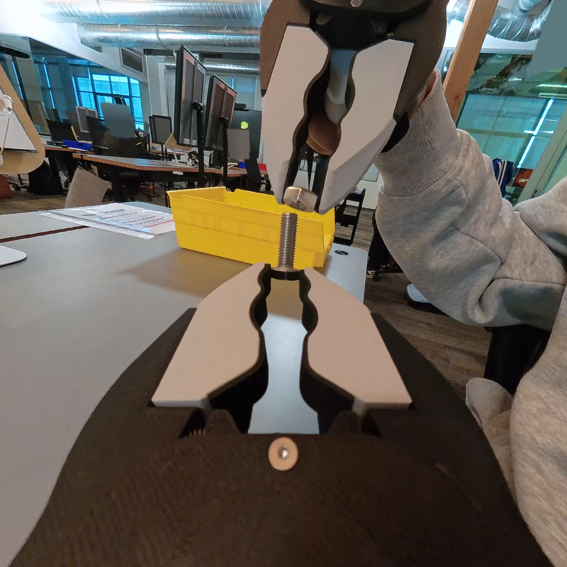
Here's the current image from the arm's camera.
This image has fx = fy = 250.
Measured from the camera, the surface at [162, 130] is 318.1 centimetres away.
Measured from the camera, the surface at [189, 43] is 490.5 centimetres away.
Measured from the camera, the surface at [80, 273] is 35.6 centimetres away.
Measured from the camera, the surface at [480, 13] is 189.7 centimetres away.
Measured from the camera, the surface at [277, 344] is 26.9 centimetres away.
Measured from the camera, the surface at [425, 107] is 19.5 centimetres away.
